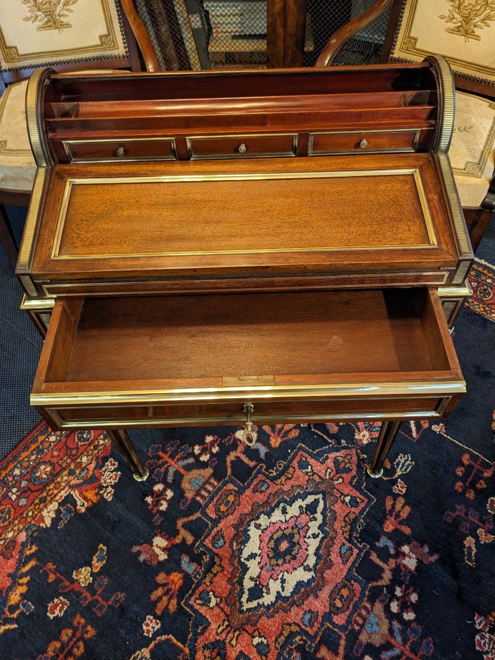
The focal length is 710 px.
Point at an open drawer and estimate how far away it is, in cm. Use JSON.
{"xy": [245, 357], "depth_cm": 126.1}
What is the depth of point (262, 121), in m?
1.283
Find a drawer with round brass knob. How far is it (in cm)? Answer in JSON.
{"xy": [120, 149], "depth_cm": 129.3}
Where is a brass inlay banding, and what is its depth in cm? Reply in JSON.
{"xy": [241, 178], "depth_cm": 128.7}
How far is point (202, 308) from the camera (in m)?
1.324
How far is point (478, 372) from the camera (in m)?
1.653
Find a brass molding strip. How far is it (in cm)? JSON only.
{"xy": [248, 392], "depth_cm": 111.7}
